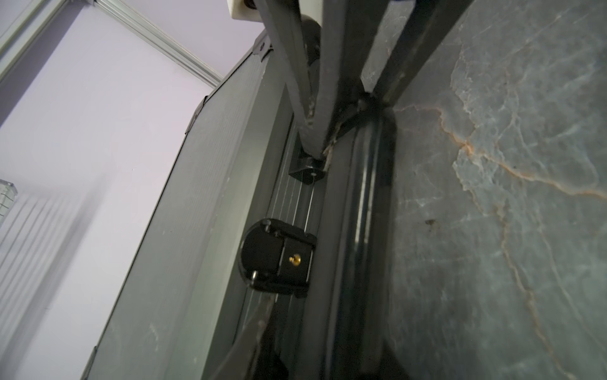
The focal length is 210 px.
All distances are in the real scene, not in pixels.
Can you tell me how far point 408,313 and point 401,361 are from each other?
0.02 meters

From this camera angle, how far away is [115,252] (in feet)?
1.63

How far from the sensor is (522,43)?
0.12m

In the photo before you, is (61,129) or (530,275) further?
(61,129)

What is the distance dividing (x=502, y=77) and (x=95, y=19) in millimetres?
817

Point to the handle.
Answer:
(361, 213)

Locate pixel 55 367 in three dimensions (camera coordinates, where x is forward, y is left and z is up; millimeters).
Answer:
(417, 493, -332)

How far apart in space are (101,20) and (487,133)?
2.696 feet

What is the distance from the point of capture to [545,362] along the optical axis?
81 mm

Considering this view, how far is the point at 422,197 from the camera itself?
13.6cm

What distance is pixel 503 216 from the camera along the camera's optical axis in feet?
0.34

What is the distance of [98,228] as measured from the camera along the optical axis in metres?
0.48

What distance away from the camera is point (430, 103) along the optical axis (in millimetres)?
155

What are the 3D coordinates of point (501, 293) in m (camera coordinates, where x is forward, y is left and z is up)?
(0.096, -0.088, -0.045)

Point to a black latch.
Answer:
(277, 260)

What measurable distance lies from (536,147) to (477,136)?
2.6 centimetres

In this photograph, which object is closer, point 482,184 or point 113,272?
point 482,184

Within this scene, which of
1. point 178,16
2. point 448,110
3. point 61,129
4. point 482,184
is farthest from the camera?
point 178,16

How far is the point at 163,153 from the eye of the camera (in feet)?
1.92
